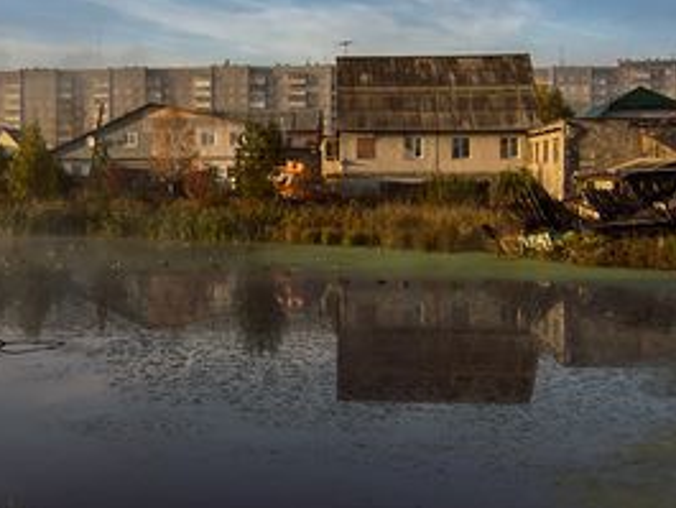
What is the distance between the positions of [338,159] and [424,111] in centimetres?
395

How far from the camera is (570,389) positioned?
12.4 meters

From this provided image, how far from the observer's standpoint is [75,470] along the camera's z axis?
8.76 metres

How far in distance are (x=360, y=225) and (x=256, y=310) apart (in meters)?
16.4

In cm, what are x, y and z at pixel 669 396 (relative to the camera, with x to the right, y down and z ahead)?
(327, 143, 1195)

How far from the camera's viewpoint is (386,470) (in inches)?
352

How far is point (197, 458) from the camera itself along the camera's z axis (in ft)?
30.1

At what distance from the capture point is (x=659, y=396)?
12.0 metres

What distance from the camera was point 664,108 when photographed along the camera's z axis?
49966 mm

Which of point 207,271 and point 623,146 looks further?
point 623,146

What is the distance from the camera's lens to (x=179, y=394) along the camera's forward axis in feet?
38.6

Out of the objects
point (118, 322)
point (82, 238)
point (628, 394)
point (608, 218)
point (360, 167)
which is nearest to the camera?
point (628, 394)

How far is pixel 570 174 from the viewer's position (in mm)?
39656

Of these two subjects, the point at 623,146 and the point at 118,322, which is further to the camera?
the point at 623,146

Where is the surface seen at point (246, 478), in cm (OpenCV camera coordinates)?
(-69, 168, 862)

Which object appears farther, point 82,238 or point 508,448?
point 82,238

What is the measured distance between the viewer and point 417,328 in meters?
17.0

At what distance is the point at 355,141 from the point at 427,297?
25.9 meters

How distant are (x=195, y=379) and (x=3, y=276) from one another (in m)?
12.6

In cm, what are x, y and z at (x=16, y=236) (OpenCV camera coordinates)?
(-1097, -62, 3876)

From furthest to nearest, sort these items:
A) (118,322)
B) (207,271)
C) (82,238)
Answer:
1. (82,238)
2. (207,271)
3. (118,322)

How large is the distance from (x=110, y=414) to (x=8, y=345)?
15.7ft

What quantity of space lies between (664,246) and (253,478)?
20.0 meters
